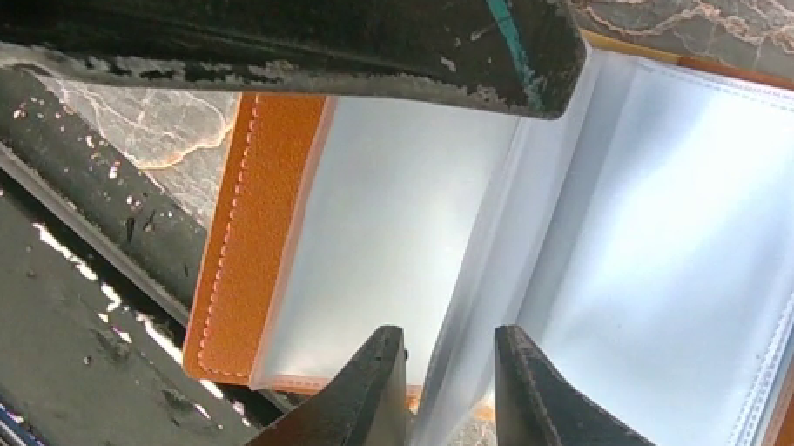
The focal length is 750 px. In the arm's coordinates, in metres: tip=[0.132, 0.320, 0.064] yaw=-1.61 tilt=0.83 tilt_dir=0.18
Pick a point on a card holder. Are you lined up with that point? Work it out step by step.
Card holder: pixel (425, 225)
Going straight down, the gripper lands at: (464, 330)
Offset right in the image ≈ -0.011 m
Offset up in the image ≈ 0.023 m
Image right, in the arm's axes = (cos(yaw), sin(yaw)) = (cos(-1.61), sin(-1.61)) = (-0.039, -0.999)
Image up, in the arm's axes = (-sin(yaw), cos(yaw)) = (0.999, -0.039)
Move = offset right × image right + offset up × image up = -0.011 × (-0.039, -0.999) + 0.023 × (0.999, -0.039) = (0.023, 0.010) m
Goal = tip + move = (0.132, 0.320) + (0.023, 0.010) = (0.155, 0.330) m
Length of the move = √(0.023² + 0.010²) = 0.025 m
Lined up (within 0.02 m)? 0.025 ≥ 0.02, so no
